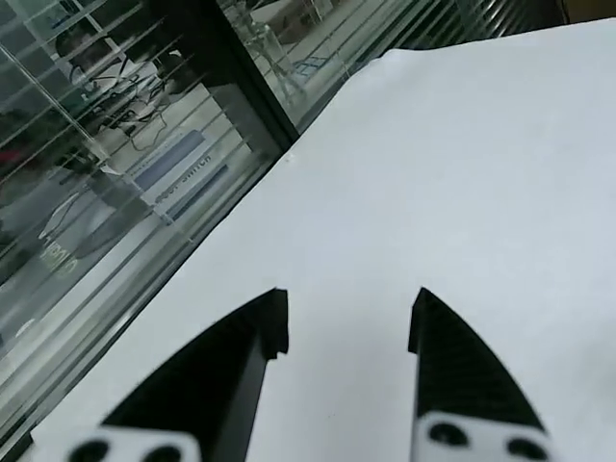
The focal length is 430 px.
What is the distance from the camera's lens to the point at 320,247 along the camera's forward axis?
364 mm

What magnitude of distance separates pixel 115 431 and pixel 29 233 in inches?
21.01

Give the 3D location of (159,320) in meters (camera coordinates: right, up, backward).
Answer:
(-0.140, -0.084, -0.410)

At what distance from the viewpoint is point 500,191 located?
31.1 cm

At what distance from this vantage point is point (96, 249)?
22.04 inches

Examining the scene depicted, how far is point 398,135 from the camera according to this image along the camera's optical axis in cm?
42.2

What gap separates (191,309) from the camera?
396 mm

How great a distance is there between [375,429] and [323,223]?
0.187 metres

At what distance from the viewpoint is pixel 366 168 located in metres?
0.410

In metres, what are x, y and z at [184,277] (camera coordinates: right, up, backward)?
(-0.124, -0.047, -0.437)

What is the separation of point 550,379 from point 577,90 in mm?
243

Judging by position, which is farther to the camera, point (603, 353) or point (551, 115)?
point (551, 115)

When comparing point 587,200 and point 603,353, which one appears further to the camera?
point 587,200

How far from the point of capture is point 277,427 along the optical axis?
0.889ft

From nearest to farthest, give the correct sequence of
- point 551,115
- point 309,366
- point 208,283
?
point 309,366 → point 551,115 → point 208,283

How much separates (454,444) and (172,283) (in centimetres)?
40.1

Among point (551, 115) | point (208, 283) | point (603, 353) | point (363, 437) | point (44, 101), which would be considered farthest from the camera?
point (44, 101)

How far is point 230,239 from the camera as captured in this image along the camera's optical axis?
0.442 meters

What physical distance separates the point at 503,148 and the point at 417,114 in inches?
4.54

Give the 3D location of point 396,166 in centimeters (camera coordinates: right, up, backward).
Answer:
(7.9, 5.9, -39.1)

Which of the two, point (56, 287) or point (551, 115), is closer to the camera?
point (551, 115)

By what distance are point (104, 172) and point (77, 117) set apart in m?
0.071

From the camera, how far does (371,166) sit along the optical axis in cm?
41.0
